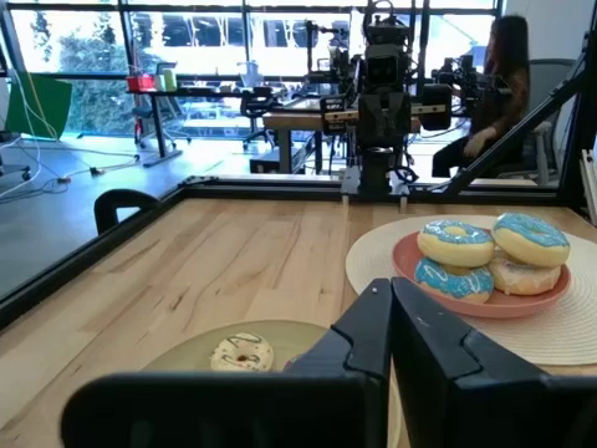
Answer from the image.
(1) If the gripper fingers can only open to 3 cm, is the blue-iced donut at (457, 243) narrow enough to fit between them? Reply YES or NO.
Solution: NO.
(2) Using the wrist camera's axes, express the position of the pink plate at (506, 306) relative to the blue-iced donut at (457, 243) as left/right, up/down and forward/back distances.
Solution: 3.9 cm to the right, 5.9 cm down, 3.4 cm back.
